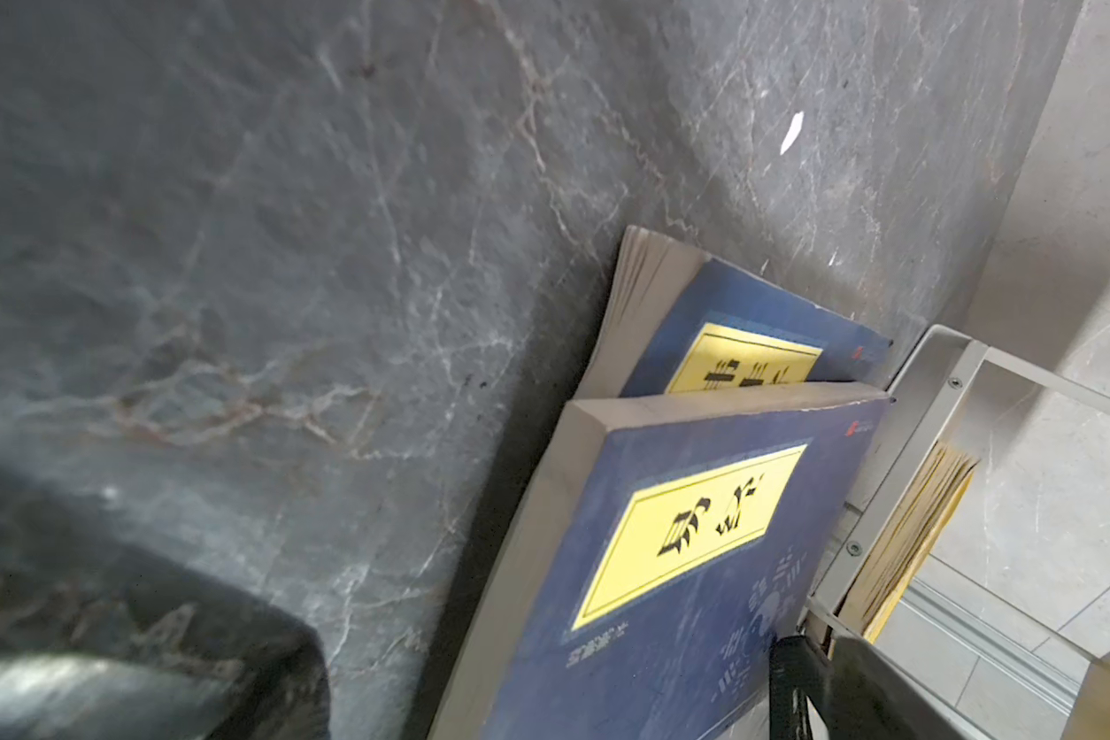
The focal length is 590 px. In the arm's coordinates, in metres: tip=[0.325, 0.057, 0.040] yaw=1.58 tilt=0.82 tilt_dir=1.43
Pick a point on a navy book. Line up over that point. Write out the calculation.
Navy book: at (652, 574)
Going straight down, the gripper lands at: (523, 629)
Error right in the image ≈ 0.034 m
Error up in the image ≈ -0.016 m (as if seen from straight overhead; perspective puts the point's pixel above the landing spot)
Image right, in the arm's axes = (cos(yaw), sin(yaw)) = (cos(1.58), sin(1.58)) = (-0.009, 1.000)
Image up, in the arm's axes = (-sin(yaw), cos(yaw)) = (-1.000, -0.009)
Move = error right × image right + error up × image up = 0.034 × (-0.009, 1.000) + (-0.016) × (-1.000, -0.009) = (0.016, 0.034) m
Goal = tip + move = (0.325, 0.057) + (0.016, 0.034) = (0.341, 0.091) m
Length of the move = √(0.016² + 0.034²) = 0.038 m
Already lined up (within 0.02 m)? 0.038 ≥ 0.02, so no
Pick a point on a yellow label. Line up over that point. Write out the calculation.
Yellow label: at (688, 519)
Going straight down, the gripper lands at: (523, 629)
Error right in the image ≈ 0.045 m
Error up in the image ≈ -0.007 m (as if seen from straight overhead; perspective puts the point's pixel above the landing spot)
Image right, in the arm's axes = (cos(yaw), sin(yaw)) = (cos(1.58), sin(1.58)) = (-0.009, 1.000)
Image up, in the arm's axes = (-sin(yaw), cos(yaw)) = (-1.000, -0.009)
Move = error right × image right + error up × image up = 0.045 × (-0.009, 1.000) + (-0.007) × (-1.000, -0.009) = (0.007, 0.045) m
Goal = tip + move = (0.325, 0.057) + (0.007, 0.045) = (0.332, 0.102) m
Length of the move = √(0.007² + 0.045²) = 0.046 m
Already lined up (within 0.02 m)? 0.046 ≥ 0.02, so no
